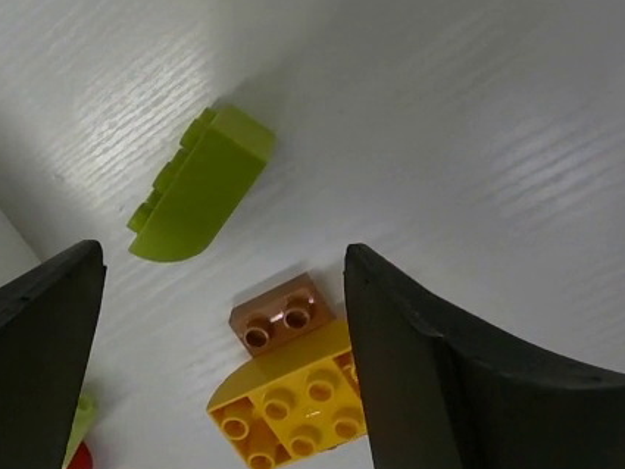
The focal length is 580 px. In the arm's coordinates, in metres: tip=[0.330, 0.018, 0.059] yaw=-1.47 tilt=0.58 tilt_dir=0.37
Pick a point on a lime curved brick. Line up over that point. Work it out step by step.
Lime curved brick: pixel (225, 149)
Spot straight below the gripper: (251, 195)
Gap right in the image ~ -0.002 m
Gap up in the image ~ 0.023 m
Image right, in the arm's axes = (cos(yaw), sin(yaw)) = (cos(-1.47), sin(-1.47)) = (0.101, -0.995)
Image up, in the arm's axes = (-sin(yaw), cos(yaw)) = (0.995, 0.101)
Move = gap right * image right + gap up * image up = -0.002 * (0.101, -0.995) + 0.023 * (0.995, 0.101) = (0.023, 0.004) m
New position = tip + move = (0.330, 0.018) + (0.023, 0.004) = (0.353, 0.022) m
Length of the move = sqrt(0.023**2 + 0.004**2) = 0.023 m
Already lined up (within 0.02 m)? 0.023 >= 0.02, so no
